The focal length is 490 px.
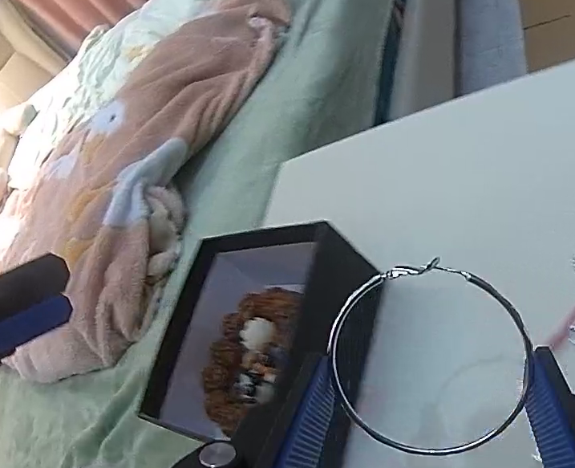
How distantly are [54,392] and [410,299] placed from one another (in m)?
0.455

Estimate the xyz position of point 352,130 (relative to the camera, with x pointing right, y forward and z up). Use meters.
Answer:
(0.071, 0.544, 0.116)

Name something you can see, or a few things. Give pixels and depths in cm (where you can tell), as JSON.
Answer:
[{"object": "large silver hoop earring", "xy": [500, 298]}, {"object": "box", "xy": [339, 246], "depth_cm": 24.2}]

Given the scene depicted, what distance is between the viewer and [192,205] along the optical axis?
0.500m

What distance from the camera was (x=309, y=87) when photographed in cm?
51.7

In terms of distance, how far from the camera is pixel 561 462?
0.075 meters

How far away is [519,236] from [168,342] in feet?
0.675

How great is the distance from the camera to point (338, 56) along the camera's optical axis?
556mm

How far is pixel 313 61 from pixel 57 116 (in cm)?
104.1

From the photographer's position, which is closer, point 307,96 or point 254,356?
point 254,356

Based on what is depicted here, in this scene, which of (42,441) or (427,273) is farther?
(42,441)

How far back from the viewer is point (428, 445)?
0.202 metres

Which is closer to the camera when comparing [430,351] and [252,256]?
[430,351]

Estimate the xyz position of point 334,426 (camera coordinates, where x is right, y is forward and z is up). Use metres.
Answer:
(0.019, 0.224, -0.092)

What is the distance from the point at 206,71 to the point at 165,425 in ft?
1.540

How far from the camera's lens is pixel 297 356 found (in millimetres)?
211

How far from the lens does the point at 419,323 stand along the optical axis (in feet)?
0.795

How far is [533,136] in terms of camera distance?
0.834 ft
